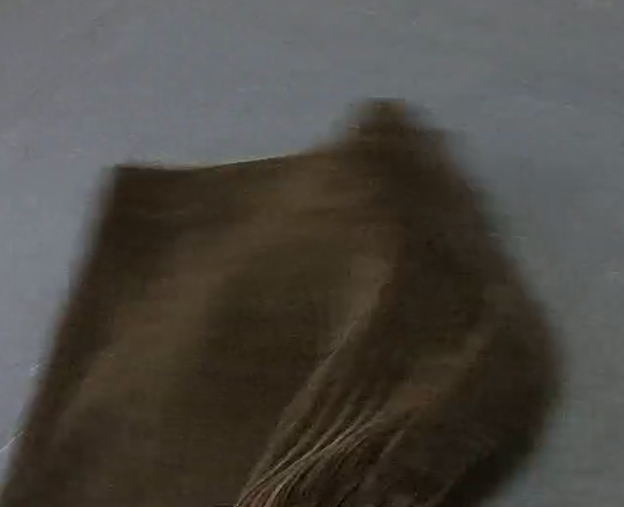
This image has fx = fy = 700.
The depth of the spot at x=513, y=169 is 9.1 inches.
The depth of the spot at x=95, y=0 is 22.5 inches.
The depth of the spot at x=533, y=371 is 6.9 inches.
The depth of the spot at x=549, y=400 is 6.9 inches.
The depth of the spot at x=535, y=139 is 9.1 inches.
The depth of the spot at x=468, y=322 is 7.0 inches.
Seen from the camera, the spot at x=437, y=51 lies at a depth of 11.2 inches.
